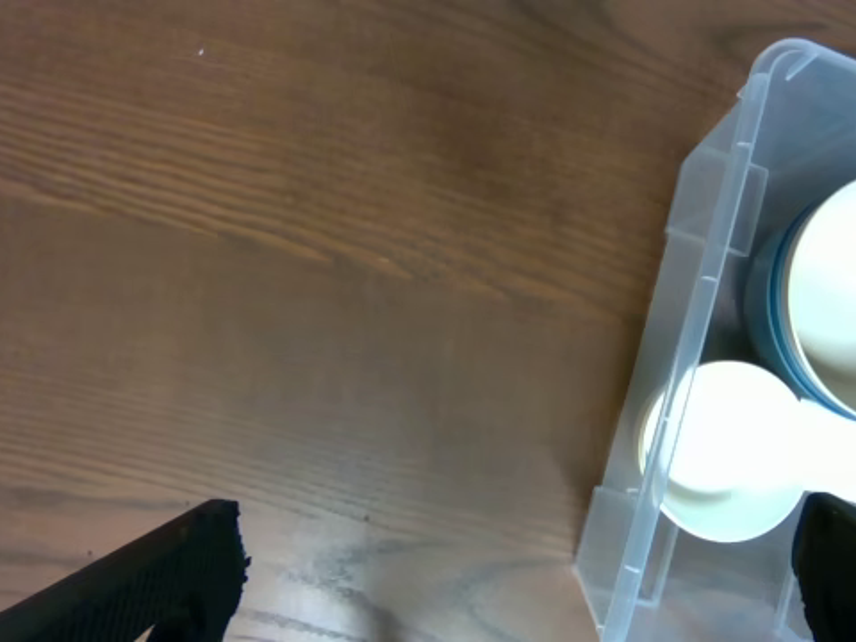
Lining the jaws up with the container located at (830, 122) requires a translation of 21.9 cm right and 2.3 cm up.
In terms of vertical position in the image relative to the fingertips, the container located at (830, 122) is further up.
